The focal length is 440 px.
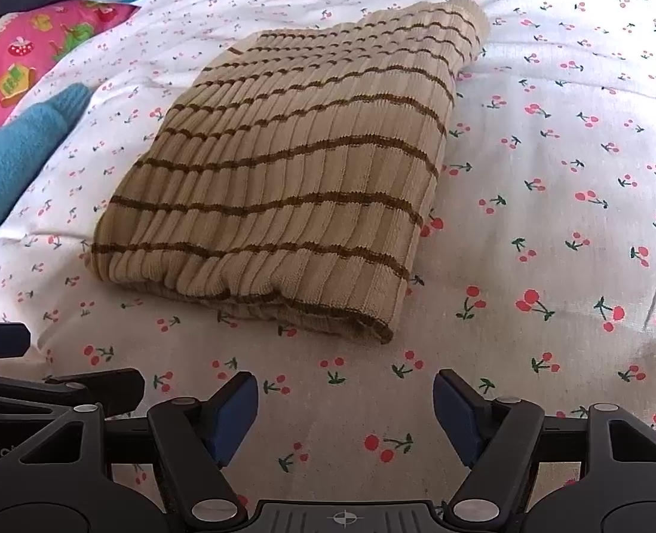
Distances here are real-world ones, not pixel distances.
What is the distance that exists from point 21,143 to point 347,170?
366mm

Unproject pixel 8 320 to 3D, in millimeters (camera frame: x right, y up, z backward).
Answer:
(-213, -35, -240)

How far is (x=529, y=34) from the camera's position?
1.044 feet

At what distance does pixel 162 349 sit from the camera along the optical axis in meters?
0.204

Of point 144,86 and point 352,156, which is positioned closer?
point 352,156

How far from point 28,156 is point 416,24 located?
0.376m

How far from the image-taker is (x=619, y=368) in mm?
152

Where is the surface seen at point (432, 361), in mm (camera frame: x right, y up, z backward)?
(43, -39, -179)

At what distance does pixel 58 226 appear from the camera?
29.7 cm

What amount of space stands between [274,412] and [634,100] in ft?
0.992

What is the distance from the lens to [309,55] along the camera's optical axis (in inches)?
10.95

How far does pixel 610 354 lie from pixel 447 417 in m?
0.098

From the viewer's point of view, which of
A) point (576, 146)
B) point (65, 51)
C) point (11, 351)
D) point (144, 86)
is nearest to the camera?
point (11, 351)

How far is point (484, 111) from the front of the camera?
0.258 m

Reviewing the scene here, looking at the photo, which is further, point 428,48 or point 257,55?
point 257,55

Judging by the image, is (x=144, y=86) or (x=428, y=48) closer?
(x=428, y=48)

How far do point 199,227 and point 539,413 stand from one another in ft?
0.595

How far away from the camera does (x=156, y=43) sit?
51.1 centimetres

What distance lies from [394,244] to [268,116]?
0.366 feet

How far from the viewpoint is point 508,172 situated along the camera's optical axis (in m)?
0.224

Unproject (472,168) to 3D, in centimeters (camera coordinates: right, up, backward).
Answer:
(7.8, 5.3, -22.9)

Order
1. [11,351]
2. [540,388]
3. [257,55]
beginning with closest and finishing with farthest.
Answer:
[540,388] < [11,351] < [257,55]

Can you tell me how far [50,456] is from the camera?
0.064 meters
